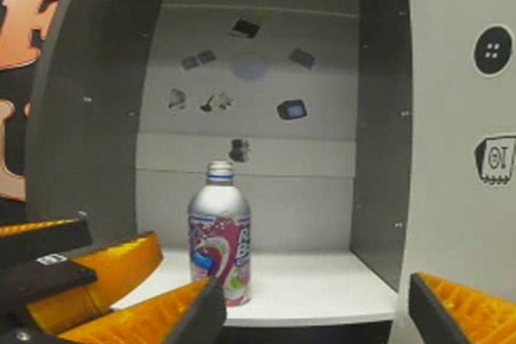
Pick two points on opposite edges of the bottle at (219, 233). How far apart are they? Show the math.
Real span ≈ 5.6 cm
Edges: (189, 233), (249, 233)
Apparent span = 249 - 189 = 60 px
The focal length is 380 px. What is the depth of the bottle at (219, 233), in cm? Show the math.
Distance = focal length * real span / apparent span = 380 * 5.6 / 60 = 35.5 cm
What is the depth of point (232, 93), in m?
0.62
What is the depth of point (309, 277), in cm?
47.3
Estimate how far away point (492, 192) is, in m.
0.22
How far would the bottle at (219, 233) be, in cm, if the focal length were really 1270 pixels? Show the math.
Distance = focal length * real span / apparent span = 1270 * 5.6 / 60 = 118.5 cm
